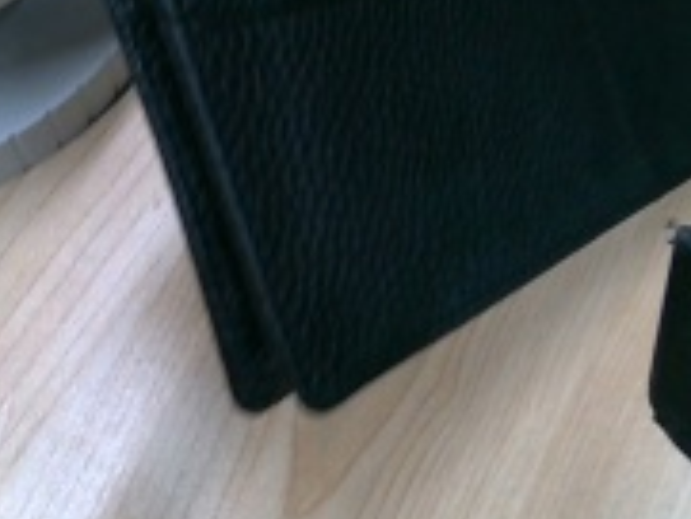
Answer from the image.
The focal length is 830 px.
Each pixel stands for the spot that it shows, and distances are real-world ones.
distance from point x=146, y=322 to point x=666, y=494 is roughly 0.115 m
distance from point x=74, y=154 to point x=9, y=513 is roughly 0.084 m
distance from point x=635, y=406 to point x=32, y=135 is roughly 0.148 m
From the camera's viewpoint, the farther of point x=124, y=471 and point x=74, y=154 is point x=74, y=154.
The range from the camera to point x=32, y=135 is 0.184 m.
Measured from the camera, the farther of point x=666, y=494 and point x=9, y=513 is point x=666, y=494.
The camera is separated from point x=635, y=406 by 0.193 m.
